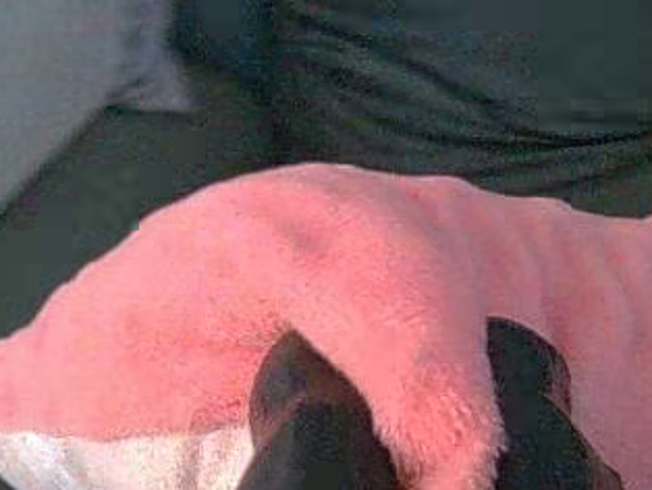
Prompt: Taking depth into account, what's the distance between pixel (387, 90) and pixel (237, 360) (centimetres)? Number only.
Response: 75.2

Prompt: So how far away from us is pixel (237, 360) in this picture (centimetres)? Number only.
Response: 11.2

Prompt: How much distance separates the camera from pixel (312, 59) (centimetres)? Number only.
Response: 86.6

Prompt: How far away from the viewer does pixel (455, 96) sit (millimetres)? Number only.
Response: 836

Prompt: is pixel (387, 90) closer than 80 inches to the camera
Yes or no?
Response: yes

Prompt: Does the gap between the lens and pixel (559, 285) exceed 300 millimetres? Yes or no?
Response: no

